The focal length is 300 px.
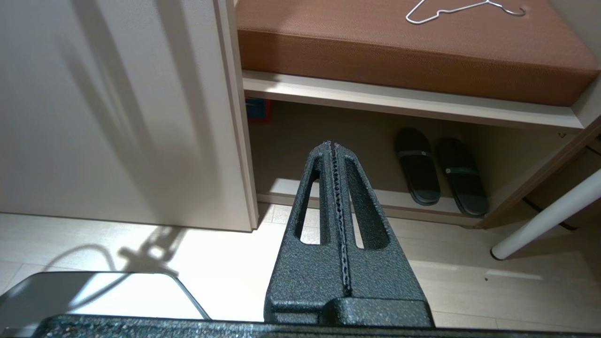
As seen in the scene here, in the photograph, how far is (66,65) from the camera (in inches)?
17.60

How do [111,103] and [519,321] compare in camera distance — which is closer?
[111,103]

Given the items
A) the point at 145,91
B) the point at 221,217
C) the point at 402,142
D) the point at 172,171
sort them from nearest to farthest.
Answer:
the point at 145,91 < the point at 172,171 < the point at 221,217 < the point at 402,142

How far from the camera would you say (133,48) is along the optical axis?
0.417 metres

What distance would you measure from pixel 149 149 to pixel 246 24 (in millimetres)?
303

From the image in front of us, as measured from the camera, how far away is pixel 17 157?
641 mm

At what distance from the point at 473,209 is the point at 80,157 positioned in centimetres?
97.9

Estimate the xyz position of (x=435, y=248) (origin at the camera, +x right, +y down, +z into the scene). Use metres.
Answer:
(0.401, 0.225, 0.868)

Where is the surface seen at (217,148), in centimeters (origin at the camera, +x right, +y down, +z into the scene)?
(-15.3, -4.3, 57.7)

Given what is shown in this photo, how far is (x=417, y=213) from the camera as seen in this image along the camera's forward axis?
2.887 ft

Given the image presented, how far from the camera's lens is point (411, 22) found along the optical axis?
56.9cm

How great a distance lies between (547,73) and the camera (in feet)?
1.768

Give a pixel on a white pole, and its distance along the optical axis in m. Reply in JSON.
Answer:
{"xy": [550, 213], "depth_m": 0.653}

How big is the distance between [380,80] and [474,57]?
16.8 centimetres

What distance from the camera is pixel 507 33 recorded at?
56.7 cm

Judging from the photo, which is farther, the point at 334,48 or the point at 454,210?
the point at 454,210

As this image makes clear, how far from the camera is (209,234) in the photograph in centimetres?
84.4

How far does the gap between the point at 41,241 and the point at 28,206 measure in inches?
4.08
